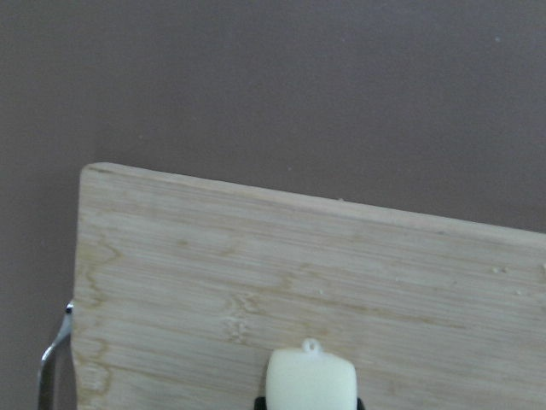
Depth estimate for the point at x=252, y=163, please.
About 18.8 cm from the camera.
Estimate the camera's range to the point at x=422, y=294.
It's about 15.3 cm away.
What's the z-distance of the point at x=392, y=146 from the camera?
Roughly 18.0 cm.
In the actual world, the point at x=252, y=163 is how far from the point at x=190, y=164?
Around 3.1 cm.
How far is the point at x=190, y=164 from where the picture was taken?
Approximately 19.3 cm.
